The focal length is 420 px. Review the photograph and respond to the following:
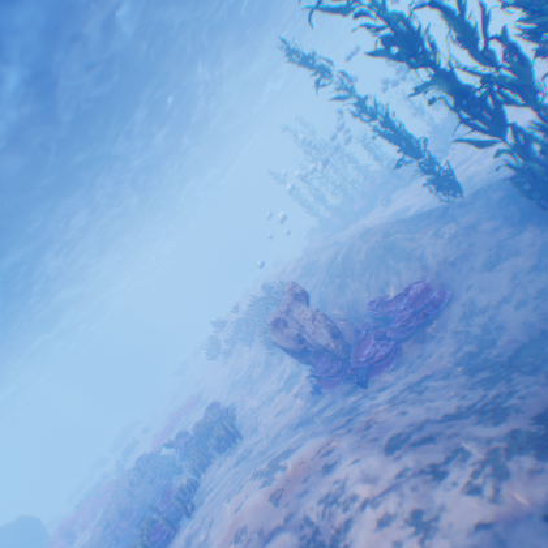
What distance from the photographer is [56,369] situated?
59.4m

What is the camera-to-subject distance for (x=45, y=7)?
11033mm

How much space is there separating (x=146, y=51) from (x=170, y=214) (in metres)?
29.7

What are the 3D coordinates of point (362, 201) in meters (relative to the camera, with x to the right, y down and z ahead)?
(5.68, -4.66, 29.31)

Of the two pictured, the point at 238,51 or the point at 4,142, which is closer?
the point at 4,142

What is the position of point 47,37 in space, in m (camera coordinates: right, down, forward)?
(-6.45, -6.64, 11.82)

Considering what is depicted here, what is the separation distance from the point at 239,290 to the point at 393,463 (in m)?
61.4

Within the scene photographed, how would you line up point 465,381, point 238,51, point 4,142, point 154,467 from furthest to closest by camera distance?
1. point 238,51
2. point 154,467
3. point 4,142
4. point 465,381

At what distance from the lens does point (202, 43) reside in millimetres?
21359

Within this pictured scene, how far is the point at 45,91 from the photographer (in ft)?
43.7

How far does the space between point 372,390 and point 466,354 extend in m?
2.22

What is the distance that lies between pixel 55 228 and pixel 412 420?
21277 mm

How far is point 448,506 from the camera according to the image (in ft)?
13.6

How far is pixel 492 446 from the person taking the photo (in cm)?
465

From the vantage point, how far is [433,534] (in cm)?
397

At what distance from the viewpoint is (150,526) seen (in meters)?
11.5

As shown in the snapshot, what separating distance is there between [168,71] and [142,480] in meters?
19.1

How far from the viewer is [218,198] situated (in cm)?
7222

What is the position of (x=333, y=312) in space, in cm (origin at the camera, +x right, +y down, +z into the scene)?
(193, 138, 1441)

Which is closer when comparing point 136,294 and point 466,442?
point 466,442

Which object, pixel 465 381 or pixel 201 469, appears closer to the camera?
pixel 465 381

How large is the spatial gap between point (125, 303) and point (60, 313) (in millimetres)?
35167

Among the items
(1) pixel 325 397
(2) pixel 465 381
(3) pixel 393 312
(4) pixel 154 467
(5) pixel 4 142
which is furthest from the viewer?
(4) pixel 154 467
